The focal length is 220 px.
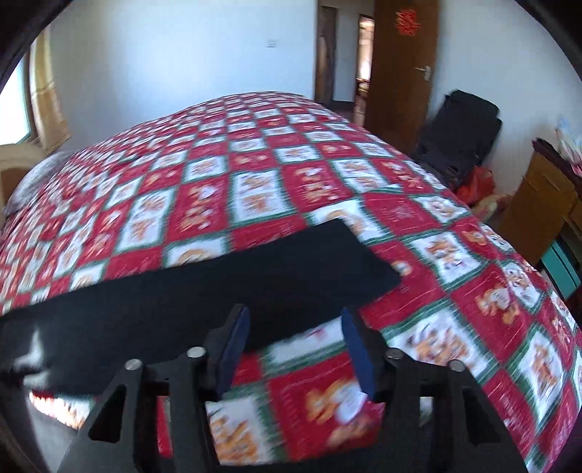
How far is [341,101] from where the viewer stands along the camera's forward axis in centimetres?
342.4

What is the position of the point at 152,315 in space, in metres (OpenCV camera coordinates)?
(-0.150, 0.069, 0.196)

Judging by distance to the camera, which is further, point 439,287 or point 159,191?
point 159,191

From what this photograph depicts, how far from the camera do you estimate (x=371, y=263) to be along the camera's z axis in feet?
0.752

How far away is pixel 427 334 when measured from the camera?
0.520 ft

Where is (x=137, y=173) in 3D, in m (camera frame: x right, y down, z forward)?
(-0.375, -0.186, 0.417)

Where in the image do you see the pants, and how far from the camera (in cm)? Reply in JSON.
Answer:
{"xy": [204, 287], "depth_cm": 22.3}

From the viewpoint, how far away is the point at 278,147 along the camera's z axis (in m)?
0.469

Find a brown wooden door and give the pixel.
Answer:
[404,66]

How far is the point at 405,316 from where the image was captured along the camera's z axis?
177mm

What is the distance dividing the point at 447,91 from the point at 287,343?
2.325 meters

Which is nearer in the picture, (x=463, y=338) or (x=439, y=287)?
(x=463, y=338)

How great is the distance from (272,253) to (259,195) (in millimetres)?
129

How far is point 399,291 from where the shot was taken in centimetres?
19.8

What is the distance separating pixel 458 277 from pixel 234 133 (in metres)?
0.620

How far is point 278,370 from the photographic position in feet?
0.538

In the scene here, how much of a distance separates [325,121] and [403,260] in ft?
1.902

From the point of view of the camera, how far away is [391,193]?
1.110ft
